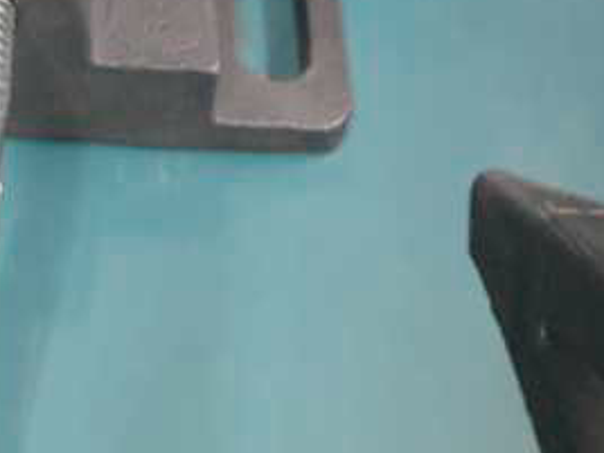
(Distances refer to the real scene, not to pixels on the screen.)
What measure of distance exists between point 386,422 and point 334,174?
6.2cm

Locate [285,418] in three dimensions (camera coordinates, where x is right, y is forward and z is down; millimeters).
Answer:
(-4, 298, 39)

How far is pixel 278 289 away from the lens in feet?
1.029

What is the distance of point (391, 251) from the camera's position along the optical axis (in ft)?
1.068

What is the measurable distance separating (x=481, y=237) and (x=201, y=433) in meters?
0.139

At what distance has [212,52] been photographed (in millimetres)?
309

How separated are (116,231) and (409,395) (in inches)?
2.82

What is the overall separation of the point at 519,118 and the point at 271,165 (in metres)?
0.066

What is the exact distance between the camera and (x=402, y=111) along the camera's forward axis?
1.143 feet

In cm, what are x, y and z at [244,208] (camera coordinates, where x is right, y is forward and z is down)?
(-1.3, 32.3, -0.4)

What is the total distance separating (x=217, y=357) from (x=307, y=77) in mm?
72

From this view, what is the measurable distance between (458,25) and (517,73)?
0.020 meters

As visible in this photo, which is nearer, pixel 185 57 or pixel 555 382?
pixel 555 382

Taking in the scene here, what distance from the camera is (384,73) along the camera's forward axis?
0.354 metres

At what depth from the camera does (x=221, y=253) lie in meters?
0.315

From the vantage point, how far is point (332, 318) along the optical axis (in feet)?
1.026

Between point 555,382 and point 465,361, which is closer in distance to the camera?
point 555,382

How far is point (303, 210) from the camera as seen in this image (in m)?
0.326

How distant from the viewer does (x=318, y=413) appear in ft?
0.985

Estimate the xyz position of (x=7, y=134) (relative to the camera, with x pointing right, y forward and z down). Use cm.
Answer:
(-6.5, 31.6, -2.0)
